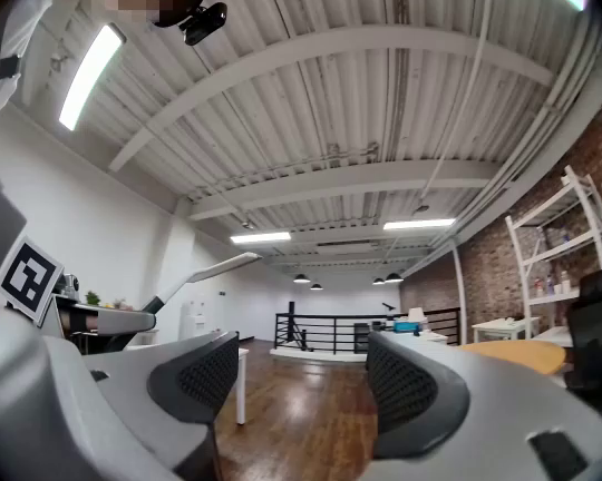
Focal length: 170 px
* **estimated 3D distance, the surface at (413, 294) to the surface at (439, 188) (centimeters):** 288
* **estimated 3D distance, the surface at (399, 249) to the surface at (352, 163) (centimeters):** 284
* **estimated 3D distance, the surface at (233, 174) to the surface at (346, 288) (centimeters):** 368
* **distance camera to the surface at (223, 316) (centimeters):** 297
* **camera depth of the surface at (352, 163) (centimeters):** 192
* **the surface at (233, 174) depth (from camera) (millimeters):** 2159
